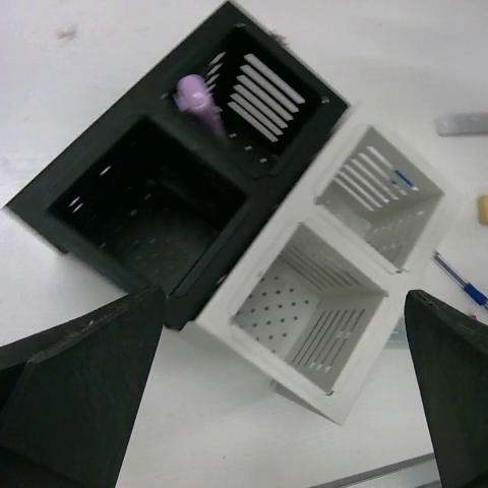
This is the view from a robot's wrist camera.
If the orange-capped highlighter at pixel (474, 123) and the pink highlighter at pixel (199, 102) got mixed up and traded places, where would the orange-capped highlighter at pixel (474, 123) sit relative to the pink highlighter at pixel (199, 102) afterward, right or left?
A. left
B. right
A.
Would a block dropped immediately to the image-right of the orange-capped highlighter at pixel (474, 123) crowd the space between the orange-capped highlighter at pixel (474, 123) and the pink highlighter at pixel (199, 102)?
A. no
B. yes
A.
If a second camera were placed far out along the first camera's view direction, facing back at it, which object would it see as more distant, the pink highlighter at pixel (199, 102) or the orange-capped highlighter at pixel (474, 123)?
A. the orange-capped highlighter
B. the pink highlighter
B.
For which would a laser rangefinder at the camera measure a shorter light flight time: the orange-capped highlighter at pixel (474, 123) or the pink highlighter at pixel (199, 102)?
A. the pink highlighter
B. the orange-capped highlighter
A.
